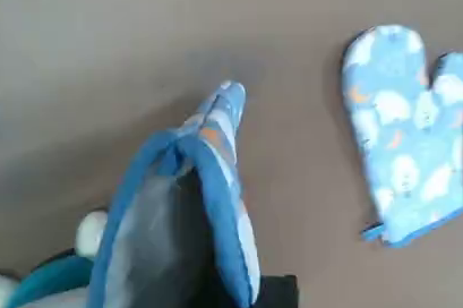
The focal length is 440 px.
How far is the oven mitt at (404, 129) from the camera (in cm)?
52.3
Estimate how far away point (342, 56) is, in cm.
47.4
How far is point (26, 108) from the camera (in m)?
0.368
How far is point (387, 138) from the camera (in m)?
0.498
